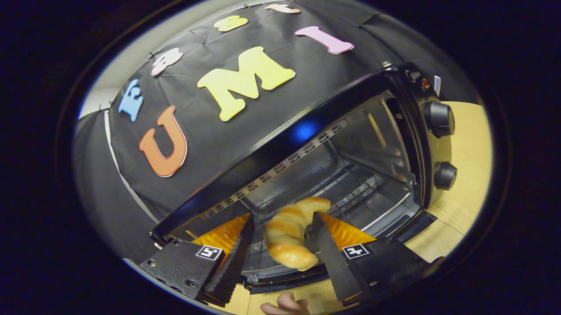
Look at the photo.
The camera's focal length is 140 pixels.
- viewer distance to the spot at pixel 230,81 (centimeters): 44.6
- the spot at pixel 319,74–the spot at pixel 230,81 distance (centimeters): 35.3
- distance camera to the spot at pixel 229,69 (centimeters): 43.7
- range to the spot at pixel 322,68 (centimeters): 43.4
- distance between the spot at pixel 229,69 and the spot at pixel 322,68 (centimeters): 38.6
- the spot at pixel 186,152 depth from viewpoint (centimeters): 46.7
